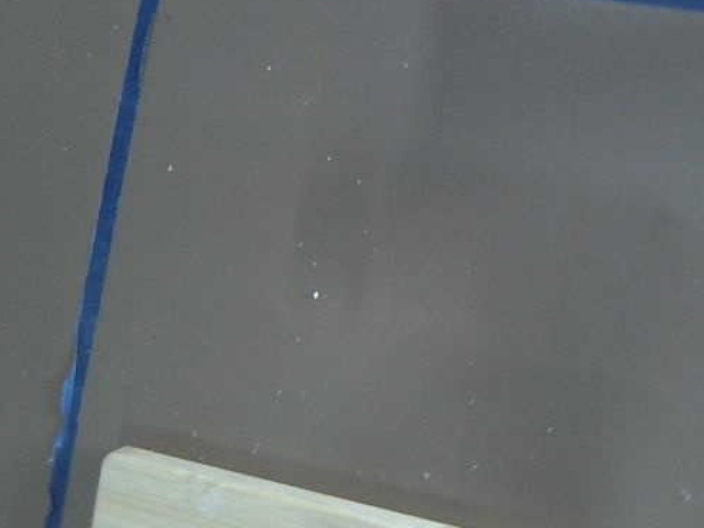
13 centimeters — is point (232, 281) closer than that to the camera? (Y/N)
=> N.
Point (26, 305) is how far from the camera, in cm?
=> Estimated at 33.7 centimeters.
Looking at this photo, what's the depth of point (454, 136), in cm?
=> Roughly 28.8 centimeters.
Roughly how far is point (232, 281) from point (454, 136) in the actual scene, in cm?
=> Roughly 12.2 centimeters in a straight line.
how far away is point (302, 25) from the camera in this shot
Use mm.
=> 303 millimeters from the camera.
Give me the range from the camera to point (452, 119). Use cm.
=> Its depth is about 28.8 centimeters.
